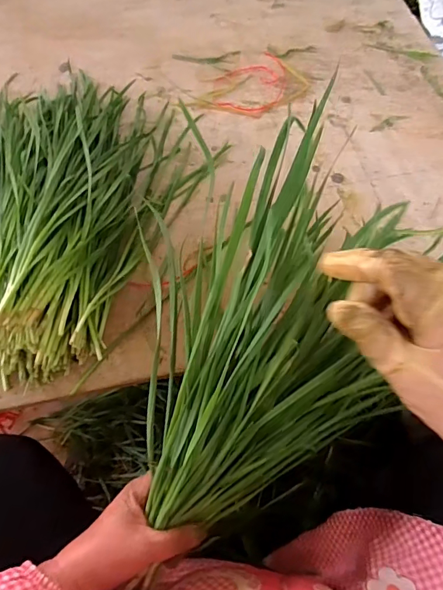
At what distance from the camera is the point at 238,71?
656mm

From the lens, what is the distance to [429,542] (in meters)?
0.345

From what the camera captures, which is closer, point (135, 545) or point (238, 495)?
point (135, 545)

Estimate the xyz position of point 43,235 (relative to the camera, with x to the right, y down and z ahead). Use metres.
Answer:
(-0.181, -0.061, 0.431)

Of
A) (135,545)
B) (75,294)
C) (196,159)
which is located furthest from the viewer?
(196,159)

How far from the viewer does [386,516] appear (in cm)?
39.1

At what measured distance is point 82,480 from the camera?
0.706 meters

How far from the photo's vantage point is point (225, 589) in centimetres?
34.2

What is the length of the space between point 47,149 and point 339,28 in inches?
20.78

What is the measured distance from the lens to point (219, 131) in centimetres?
61.3

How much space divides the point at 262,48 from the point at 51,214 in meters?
0.471

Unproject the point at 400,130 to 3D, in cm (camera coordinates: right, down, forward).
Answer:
(25.8, -23.8, 61.3)

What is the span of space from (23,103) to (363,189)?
475 mm

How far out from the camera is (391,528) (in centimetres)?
37.8

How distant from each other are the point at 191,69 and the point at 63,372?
1.662 ft

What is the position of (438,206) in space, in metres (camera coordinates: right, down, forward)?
(0.282, -0.115, 0.551)

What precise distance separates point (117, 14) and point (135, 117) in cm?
24.4

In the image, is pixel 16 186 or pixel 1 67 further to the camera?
pixel 1 67

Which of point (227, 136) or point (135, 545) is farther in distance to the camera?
point (227, 136)

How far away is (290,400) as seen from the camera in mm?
350

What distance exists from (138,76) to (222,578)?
2.187 ft

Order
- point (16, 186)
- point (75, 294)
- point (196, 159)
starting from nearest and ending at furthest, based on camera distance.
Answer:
point (75, 294) < point (16, 186) < point (196, 159)

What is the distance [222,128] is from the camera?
61.5cm
